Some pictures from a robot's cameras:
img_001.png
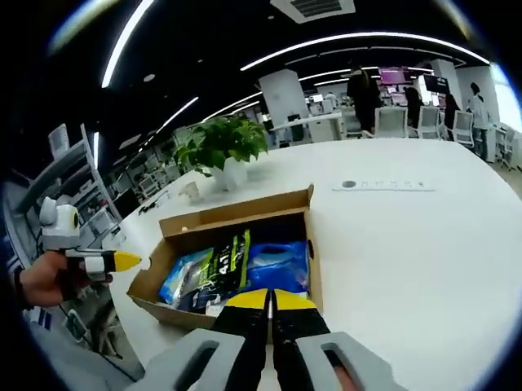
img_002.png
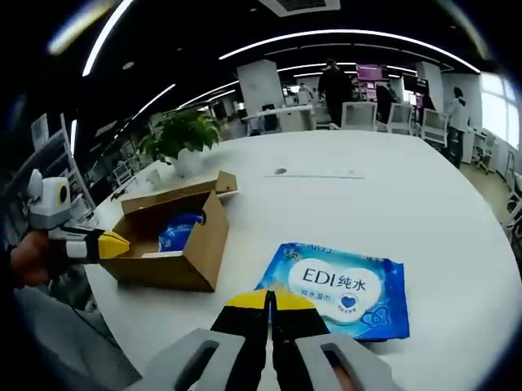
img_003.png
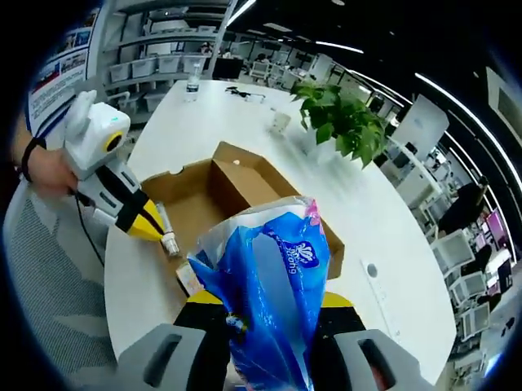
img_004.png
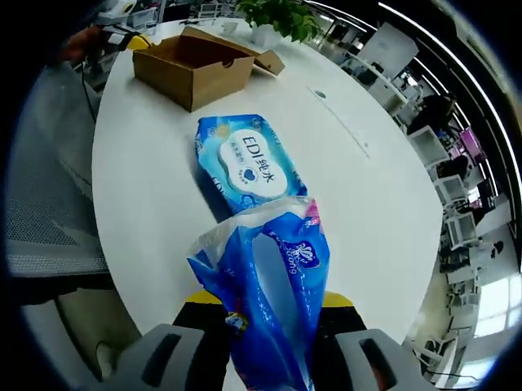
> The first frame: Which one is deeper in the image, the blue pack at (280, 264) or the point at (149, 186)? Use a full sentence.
Out of the point at (149, 186) and the blue pack at (280, 264), the one further from the camera is the point at (149, 186).
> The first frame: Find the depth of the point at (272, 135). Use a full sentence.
The point at (272, 135) has a depth from the camera of 4.41 m.
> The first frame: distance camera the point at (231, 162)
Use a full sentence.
The camera sees the point at (231, 162) at a depth of 0.63 m.
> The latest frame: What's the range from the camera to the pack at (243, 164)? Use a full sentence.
The camera sees the pack at (243, 164) at a depth of 0.20 m.
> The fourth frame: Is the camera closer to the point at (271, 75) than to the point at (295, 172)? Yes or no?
No.
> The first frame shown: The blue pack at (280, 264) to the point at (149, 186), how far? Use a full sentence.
The blue pack at (280, 264) and the point at (149, 186) sit about 5.17 m from each other.
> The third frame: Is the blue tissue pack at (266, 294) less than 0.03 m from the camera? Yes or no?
No.
